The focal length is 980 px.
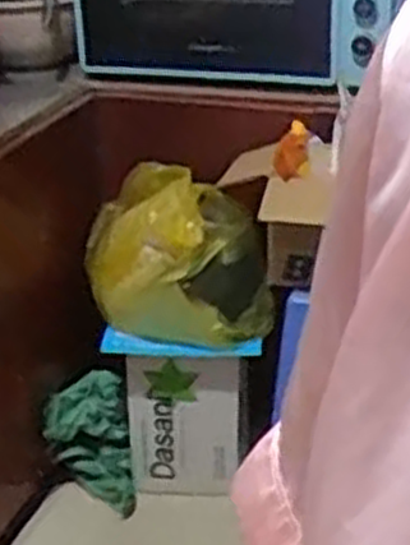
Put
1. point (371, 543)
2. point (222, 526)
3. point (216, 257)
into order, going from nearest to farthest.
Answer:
point (371, 543), point (216, 257), point (222, 526)

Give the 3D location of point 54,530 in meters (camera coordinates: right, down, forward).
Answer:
(-0.302, 0.517, 1.931)

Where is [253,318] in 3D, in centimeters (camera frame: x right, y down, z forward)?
(8.9, 8.5, 178.9)

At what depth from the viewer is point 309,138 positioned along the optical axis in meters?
1.665

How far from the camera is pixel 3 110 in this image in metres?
1.720

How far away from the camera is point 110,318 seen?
1793 millimetres

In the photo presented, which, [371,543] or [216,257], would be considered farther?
[216,257]

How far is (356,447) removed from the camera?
226 millimetres

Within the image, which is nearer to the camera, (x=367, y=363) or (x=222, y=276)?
(x=367, y=363)

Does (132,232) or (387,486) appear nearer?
(387,486)

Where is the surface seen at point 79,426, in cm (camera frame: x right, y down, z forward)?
(-25.6, 31.7, 199.0)

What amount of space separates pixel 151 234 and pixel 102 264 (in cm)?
10.8

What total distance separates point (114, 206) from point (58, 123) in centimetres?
18.0

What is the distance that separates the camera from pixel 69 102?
1.878 meters

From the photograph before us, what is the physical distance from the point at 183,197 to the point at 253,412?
464 mm

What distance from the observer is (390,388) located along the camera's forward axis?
222mm

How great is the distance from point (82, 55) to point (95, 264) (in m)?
0.406

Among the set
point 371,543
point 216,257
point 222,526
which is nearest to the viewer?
point 371,543

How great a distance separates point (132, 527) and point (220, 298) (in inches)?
21.56

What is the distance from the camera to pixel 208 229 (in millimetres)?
1708

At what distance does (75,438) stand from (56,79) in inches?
27.66

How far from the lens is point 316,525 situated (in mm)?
238

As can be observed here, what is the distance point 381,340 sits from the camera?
226 millimetres
